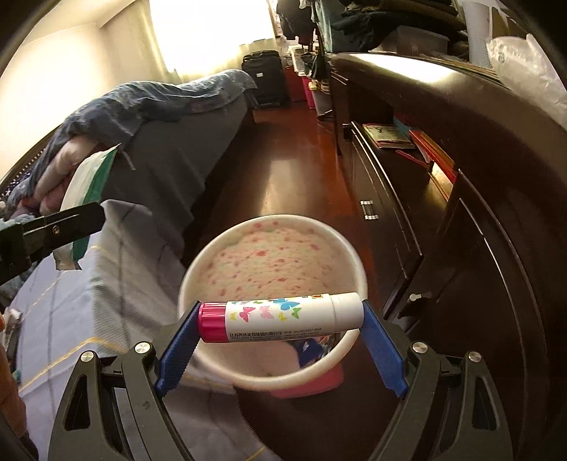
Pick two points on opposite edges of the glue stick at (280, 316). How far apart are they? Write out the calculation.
True size ≈ 2.2 cm
Edges: (279, 298), (282, 340)
Size in pixels = √((282 - 279)² + (340 - 298)²) = 42 px
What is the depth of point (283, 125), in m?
1.746
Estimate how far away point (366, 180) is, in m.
0.609
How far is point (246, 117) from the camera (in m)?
1.619
